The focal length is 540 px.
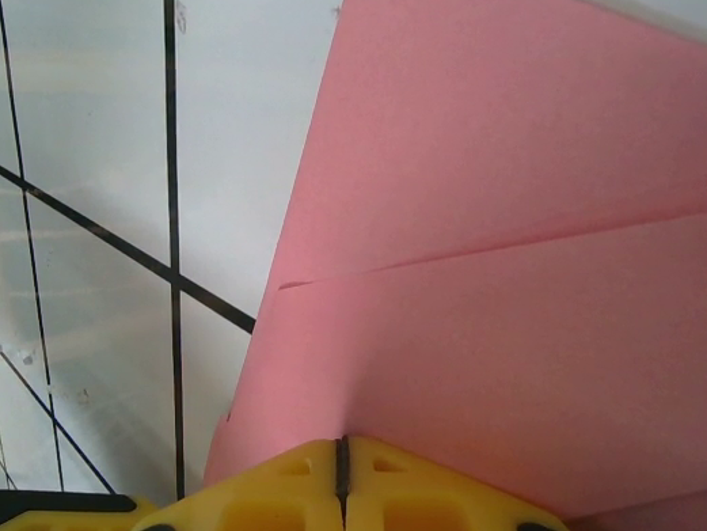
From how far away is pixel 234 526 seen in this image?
0.227 feet

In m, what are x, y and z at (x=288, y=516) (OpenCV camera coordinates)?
(-0.009, 0.033, 0.070)

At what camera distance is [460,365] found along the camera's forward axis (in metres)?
0.07

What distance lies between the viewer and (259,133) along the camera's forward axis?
0.302 feet

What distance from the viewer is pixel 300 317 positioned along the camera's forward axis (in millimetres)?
95

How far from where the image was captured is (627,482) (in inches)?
2.45

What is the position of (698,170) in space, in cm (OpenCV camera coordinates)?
(3.2, -0.9, 5.1)

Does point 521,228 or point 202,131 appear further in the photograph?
point 202,131

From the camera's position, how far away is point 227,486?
0.236 feet

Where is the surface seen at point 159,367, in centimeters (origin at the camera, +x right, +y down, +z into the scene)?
(-5.1, 2.7, 13.9)

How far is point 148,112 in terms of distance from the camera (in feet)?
0.38

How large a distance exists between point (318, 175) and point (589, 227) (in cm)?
4.2

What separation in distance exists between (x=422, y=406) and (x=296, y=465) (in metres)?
0.02

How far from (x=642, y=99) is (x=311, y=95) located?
46 millimetres

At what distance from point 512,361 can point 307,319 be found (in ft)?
0.12

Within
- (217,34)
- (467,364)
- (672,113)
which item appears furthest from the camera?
(217,34)

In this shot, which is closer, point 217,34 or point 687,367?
point 687,367

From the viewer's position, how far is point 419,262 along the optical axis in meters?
0.07

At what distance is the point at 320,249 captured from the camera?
8.8cm

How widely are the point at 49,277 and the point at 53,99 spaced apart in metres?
0.07

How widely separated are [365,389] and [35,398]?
207 millimetres

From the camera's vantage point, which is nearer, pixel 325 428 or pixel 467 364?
pixel 467 364

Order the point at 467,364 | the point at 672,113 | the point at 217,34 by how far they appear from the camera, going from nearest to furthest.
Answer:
the point at 672,113, the point at 467,364, the point at 217,34
